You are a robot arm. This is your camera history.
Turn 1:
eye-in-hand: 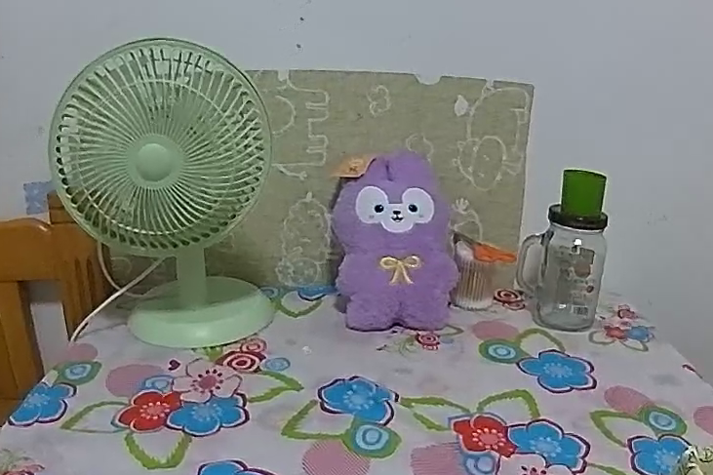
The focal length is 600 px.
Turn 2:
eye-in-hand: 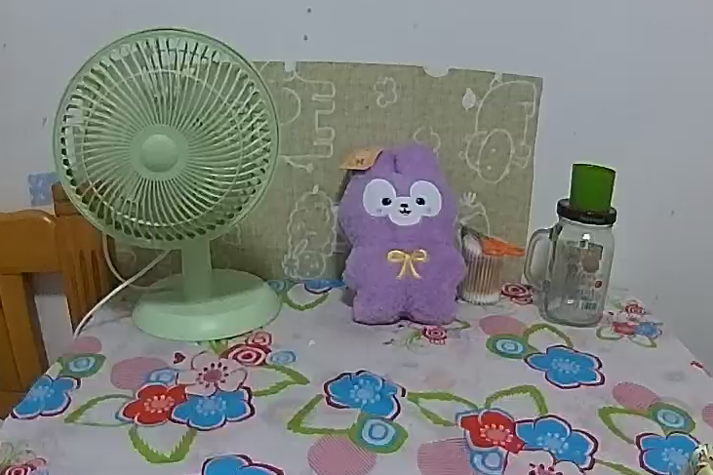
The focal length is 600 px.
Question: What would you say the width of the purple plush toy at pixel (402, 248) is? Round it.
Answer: 12 centimeters.

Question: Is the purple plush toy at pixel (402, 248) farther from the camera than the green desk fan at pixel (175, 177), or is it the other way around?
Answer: The purple plush toy.

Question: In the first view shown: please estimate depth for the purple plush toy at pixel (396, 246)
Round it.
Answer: 67 centimeters.

